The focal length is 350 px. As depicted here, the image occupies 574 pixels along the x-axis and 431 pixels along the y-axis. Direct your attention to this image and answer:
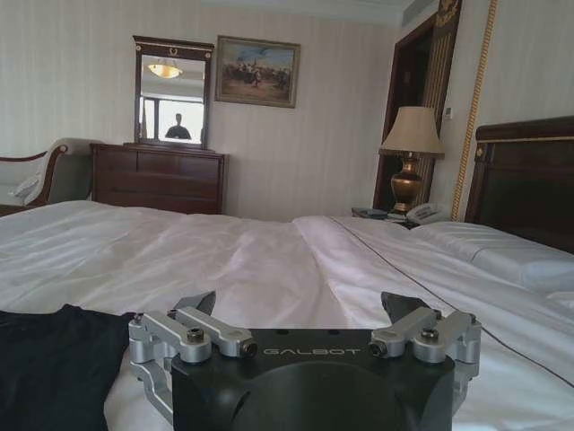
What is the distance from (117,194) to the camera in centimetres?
311.0

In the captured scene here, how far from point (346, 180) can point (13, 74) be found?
133.80 inches

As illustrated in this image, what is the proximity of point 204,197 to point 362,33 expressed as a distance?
2.245 m

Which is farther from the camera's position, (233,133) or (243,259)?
(233,133)

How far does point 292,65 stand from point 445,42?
58.06 inches

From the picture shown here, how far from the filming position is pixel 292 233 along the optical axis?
58.28 inches

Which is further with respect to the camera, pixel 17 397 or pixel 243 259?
pixel 243 259

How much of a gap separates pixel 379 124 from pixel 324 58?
86.9cm

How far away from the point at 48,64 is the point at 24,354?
374.0 centimetres

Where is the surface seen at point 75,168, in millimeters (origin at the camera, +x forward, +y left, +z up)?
(3040, 1806, 437)

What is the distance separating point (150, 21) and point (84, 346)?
3570 millimetres

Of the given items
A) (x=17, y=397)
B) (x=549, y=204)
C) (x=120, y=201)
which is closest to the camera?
(x=17, y=397)

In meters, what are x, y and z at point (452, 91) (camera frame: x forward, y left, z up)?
(2.363, -1.149, 0.863)

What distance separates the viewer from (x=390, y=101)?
3.499m

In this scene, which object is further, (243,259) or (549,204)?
(549,204)

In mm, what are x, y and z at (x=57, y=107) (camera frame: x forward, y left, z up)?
(3392, 2194, 1084)

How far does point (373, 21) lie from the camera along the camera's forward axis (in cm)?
344.7

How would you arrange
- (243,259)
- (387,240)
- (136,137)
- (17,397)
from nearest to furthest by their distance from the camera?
(17,397) < (243,259) < (387,240) < (136,137)

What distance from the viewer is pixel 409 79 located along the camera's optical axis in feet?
11.173

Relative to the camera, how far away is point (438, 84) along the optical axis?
2527 mm

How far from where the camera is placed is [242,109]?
11.549ft

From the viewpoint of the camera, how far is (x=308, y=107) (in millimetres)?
3562

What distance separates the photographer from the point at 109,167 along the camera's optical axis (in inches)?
120.69
